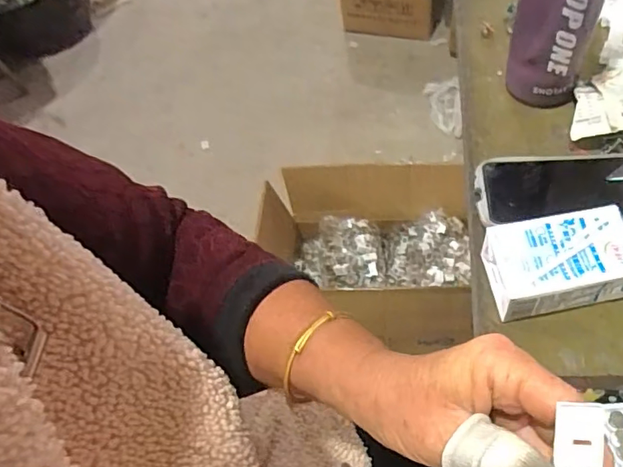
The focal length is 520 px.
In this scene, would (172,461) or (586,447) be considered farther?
(172,461)

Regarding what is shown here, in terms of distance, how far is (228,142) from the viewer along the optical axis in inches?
61.59

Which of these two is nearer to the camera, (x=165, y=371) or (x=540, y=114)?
(x=165, y=371)

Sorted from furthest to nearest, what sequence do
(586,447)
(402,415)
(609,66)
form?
(609,66)
(402,415)
(586,447)

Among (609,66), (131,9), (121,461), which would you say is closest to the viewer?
(121,461)

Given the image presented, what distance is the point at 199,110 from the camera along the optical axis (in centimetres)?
170.8

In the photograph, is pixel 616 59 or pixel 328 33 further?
pixel 328 33

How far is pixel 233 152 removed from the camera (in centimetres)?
152.9

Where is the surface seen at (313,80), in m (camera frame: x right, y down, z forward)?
(0.027, -0.437, 1.643)

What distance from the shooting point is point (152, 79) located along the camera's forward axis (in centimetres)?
180.6

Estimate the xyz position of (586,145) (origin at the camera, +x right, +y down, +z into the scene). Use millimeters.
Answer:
(260, -84, 465)

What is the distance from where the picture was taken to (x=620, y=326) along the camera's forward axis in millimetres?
362

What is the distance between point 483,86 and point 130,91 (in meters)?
1.450

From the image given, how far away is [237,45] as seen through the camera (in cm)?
182.2

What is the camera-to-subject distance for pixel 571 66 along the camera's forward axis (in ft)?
1.575

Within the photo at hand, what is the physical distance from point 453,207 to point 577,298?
0.682m

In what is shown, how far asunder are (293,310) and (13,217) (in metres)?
0.138

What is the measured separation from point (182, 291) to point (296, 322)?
3.24 inches

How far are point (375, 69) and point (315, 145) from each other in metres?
0.353

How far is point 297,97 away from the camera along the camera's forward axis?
63.22 inches

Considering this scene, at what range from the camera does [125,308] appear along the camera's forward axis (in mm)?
269

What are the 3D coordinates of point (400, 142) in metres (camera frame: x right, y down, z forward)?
(0.256, -0.244, 1.463)

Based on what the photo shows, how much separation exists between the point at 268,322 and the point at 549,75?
357 mm
